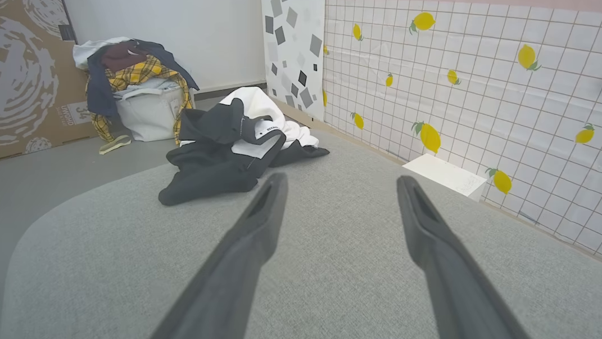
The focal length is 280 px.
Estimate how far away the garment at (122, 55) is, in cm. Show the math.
Actual size ≈ 15.6 cm
Endpoints: (101, 63), (139, 49)
Size in pixels = √((139 - 101)² + (63 - 49)²) = 40 px
Distance = focal length · actual size / size in pixels = 280 · 15.6 / 40 = 109.2 cm
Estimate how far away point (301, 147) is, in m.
0.428
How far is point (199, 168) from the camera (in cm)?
37.8
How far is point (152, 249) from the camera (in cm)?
28.5
